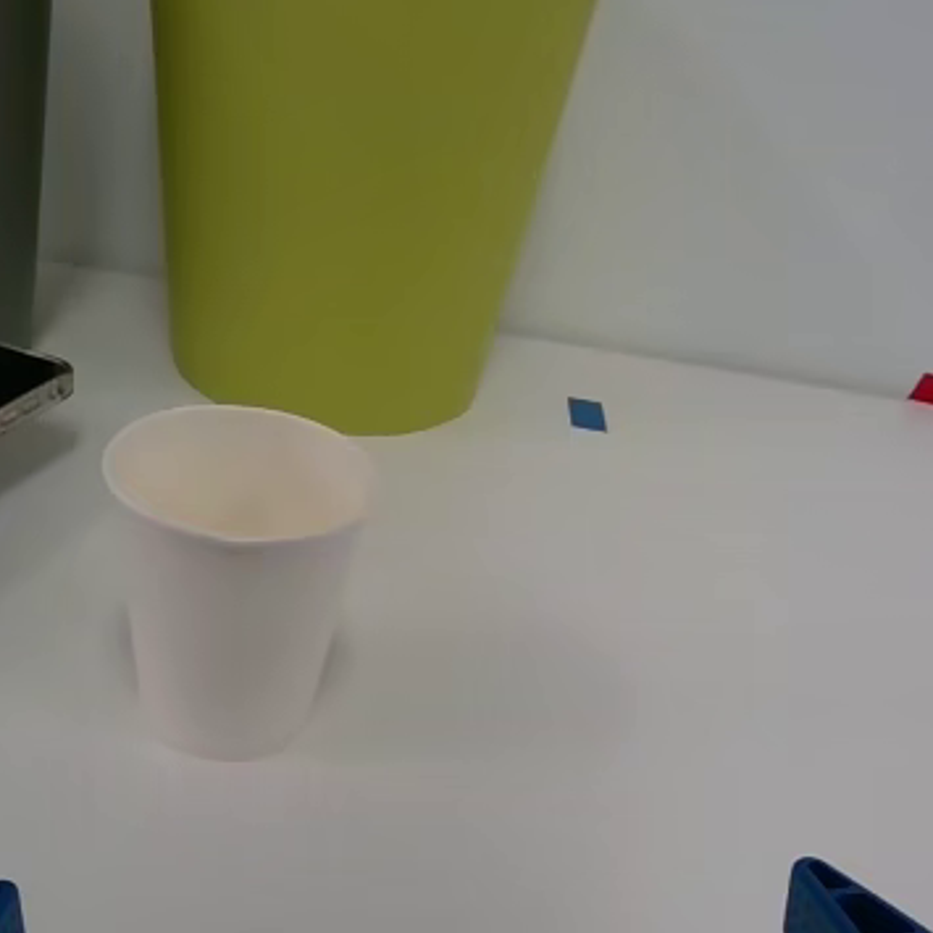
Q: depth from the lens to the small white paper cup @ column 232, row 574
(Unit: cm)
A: 25.1
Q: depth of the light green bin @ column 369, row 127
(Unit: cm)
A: 39.3
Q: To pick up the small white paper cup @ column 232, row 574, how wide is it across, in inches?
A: 2.2
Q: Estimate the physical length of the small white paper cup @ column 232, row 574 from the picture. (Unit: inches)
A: 4.0
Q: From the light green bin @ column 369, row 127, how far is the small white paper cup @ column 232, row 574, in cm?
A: 22.8
